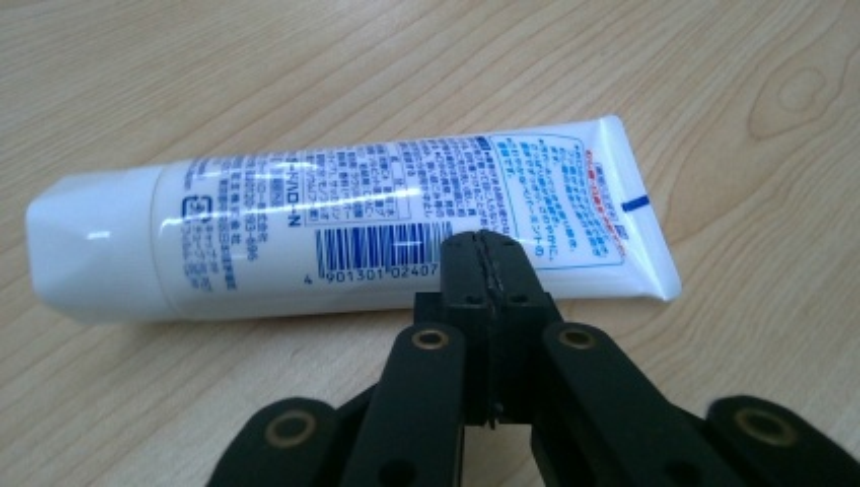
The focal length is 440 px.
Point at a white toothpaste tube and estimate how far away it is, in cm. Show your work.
Location: (303, 232)
Endpoints: (29, 234), (649, 207)
Span in the image = √((649 - 29)² + (234 - 207)²) = 621 px
Physical span ≈ 15.9 cm
Depth = focal length × physical span / span in the image = 440 × 15.9 / 621 = 11.3 cm
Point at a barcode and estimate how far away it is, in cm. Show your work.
Location: (384, 246)
Endpoints: (382, 226), (386, 268)
Span in the image = √((386 - 382)² + (268 - 226)²) = 42 px
Physical span ≈ 1.1 cm
Depth = focal length × physical span / span in the image = 440 × 1.1 / 42 = 11.5 cm
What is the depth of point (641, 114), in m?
0.15
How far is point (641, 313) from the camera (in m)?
0.13
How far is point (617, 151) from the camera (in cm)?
13.1
